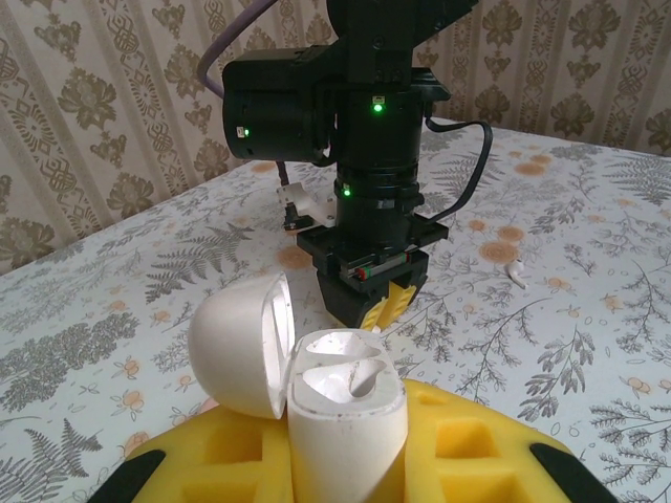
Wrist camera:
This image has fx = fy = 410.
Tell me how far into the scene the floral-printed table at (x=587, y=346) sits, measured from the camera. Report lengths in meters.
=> By my estimate, the floral-printed table at (x=587, y=346) is 0.327 m from the camera.
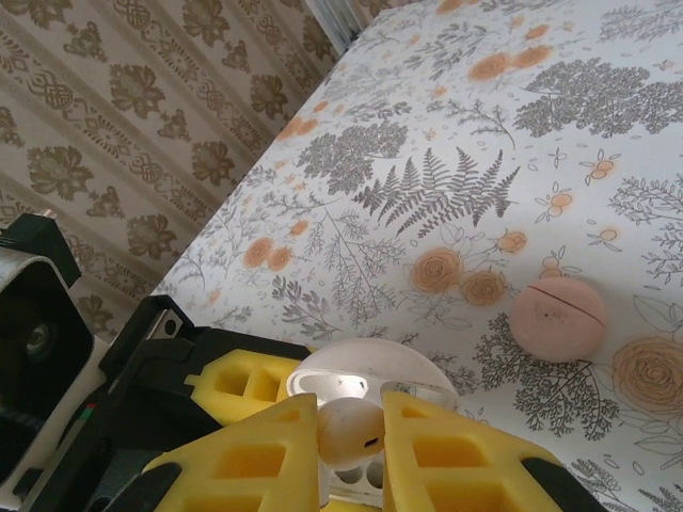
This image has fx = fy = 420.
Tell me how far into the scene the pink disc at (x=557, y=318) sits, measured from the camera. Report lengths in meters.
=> By my estimate, the pink disc at (x=557, y=318) is 0.224 m from the camera.
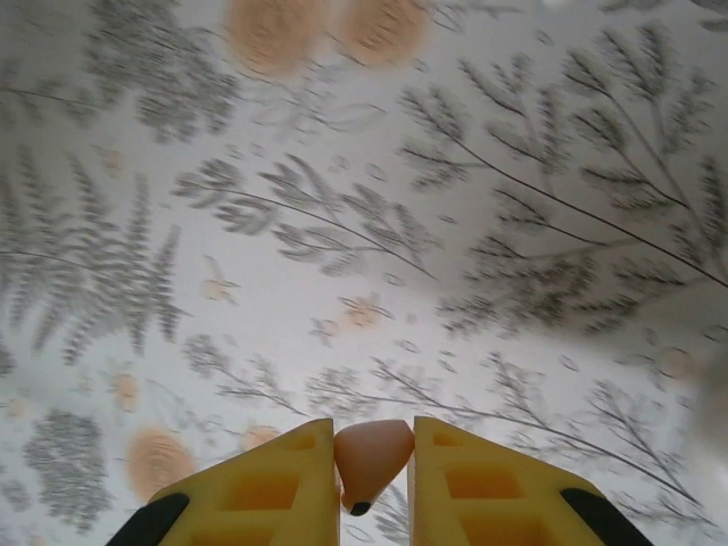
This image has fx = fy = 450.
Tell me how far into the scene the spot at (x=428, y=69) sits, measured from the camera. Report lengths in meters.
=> By my estimate, the spot at (x=428, y=69) is 0.143 m from the camera.
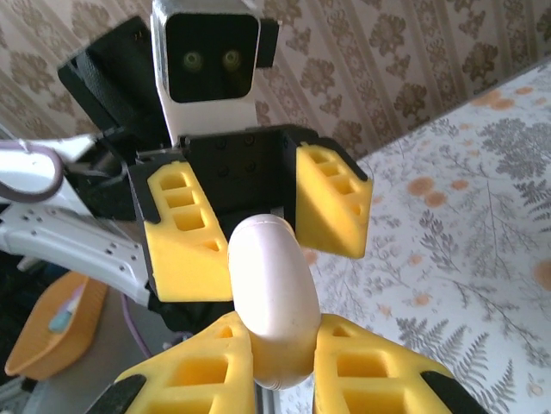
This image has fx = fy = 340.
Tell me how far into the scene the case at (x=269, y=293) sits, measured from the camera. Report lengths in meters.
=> By my estimate, the case at (x=269, y=293) is 0.078 m from the camera.
